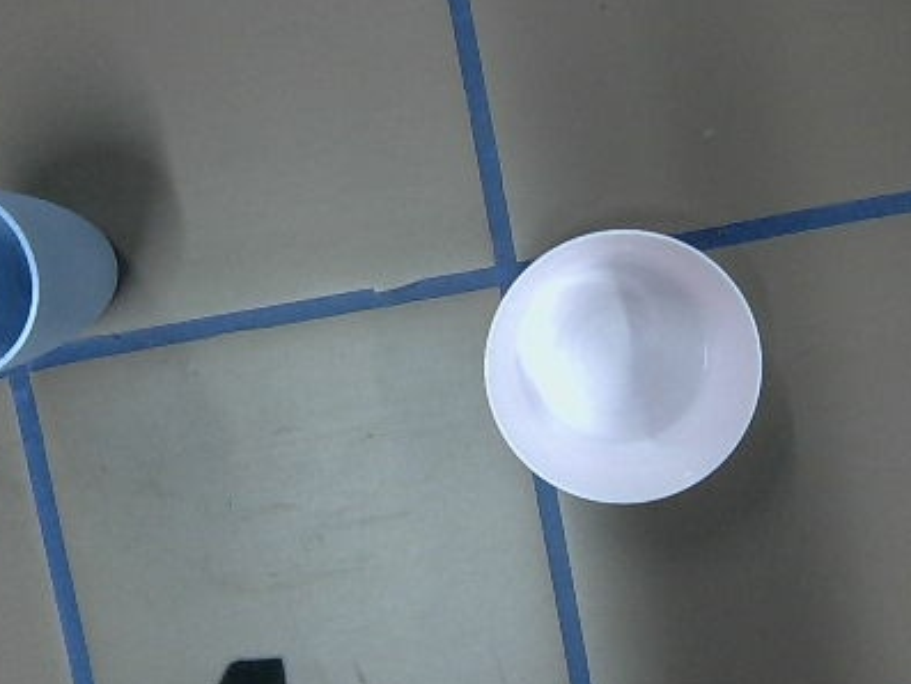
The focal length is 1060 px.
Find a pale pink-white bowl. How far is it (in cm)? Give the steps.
Location: (625, 361)
Edges: (483, 367), (762, 367)
Apparent size = 762 − 483 = 279 px
Physical size ≈ 12.3 cm
Depth = focal length × physical size / apparent size = 1060 × 12.3 / 279 = 46.7 cm
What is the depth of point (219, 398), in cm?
51.2
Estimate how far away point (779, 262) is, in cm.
49.8
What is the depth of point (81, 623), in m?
0.523
